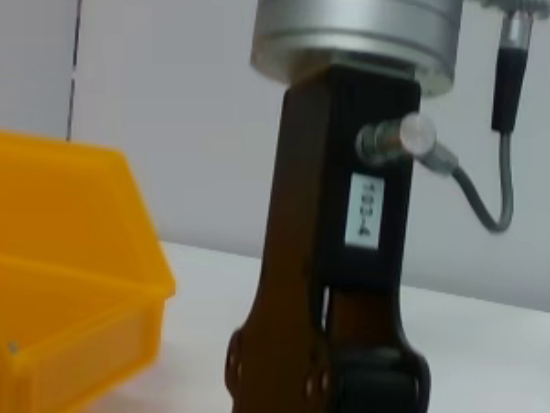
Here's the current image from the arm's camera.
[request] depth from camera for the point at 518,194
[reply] Approximately 33 in.
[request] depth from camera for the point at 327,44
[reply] Approximately 12 in.
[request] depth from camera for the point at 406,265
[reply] Approximately 34 in.
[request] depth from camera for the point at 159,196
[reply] Approximately 35 in.
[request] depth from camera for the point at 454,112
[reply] Approximately 33 in.
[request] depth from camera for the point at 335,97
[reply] Approximately 11 in.
